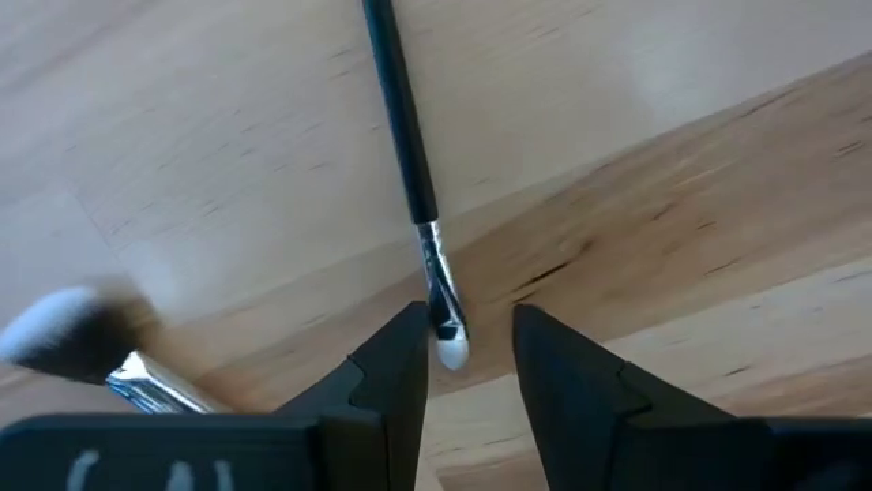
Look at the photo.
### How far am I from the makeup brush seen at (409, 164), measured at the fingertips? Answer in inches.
1.7

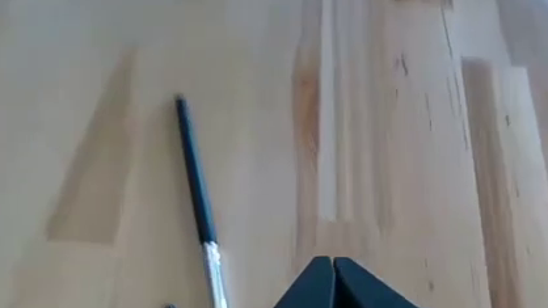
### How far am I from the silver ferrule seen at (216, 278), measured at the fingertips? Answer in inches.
3.8

